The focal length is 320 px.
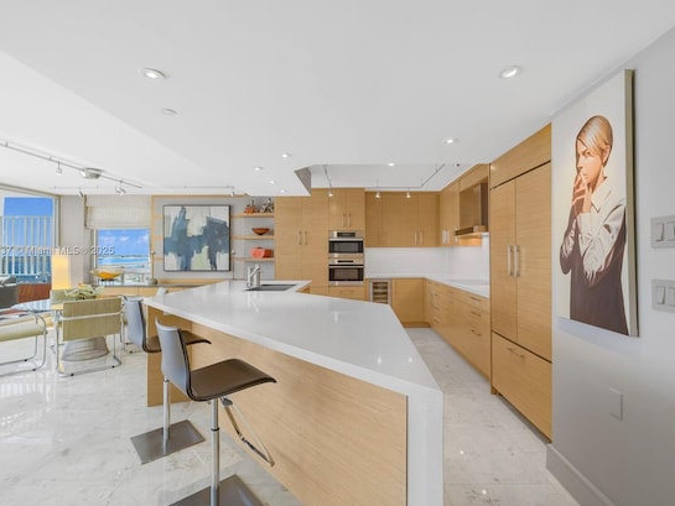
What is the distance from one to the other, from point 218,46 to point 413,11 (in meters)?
0.81

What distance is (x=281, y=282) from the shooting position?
4.41 meters

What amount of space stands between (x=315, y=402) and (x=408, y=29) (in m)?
1.72

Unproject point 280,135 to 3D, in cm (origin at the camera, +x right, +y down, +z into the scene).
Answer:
(-43, -90, 245)

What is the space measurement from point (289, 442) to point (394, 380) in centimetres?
110

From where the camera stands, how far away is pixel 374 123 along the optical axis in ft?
7.14

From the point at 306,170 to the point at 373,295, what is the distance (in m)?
2.48

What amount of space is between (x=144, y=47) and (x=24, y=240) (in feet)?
23.7

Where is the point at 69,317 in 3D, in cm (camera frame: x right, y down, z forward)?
(-299, 72, 371)

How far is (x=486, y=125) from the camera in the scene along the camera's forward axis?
2.16 metres

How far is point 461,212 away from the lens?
4.61 m

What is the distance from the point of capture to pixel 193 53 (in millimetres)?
1415

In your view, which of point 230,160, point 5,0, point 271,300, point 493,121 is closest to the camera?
point 5,0

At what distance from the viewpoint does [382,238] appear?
5.91m

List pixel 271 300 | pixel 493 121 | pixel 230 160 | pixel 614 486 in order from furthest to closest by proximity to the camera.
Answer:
pixel 230 160, pixel 271 300, pixel 493 121, pixel 614 486

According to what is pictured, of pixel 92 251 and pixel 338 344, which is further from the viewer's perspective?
pixel 92 251

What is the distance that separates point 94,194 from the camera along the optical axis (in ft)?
21.6

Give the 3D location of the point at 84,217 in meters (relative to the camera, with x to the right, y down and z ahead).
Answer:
(-5.09, -0.73, 6.66)

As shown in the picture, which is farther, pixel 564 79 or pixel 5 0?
pixel 564 79

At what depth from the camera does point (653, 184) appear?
130 cm

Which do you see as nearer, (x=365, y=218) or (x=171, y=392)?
(x=171, y=392)

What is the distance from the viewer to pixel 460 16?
114 cm

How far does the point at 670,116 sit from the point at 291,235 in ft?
16.0
